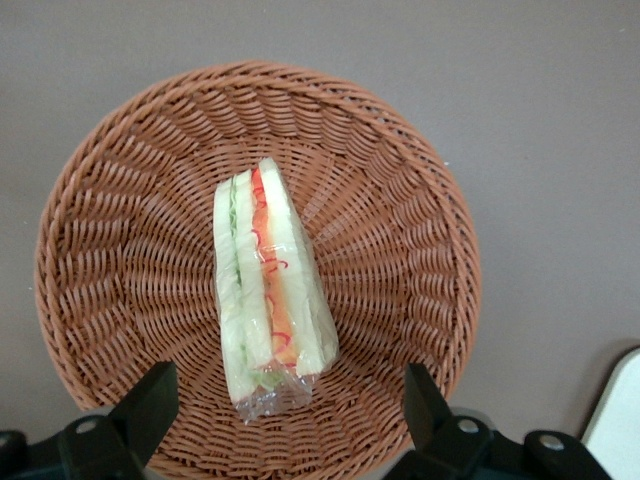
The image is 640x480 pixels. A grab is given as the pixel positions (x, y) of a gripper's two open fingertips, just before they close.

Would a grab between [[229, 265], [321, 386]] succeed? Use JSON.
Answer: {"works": false, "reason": "slips"}

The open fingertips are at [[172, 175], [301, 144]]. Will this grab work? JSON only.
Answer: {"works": false, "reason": "slips"}

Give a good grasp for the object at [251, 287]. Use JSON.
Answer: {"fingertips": [[212, 334], [339, 308]]}

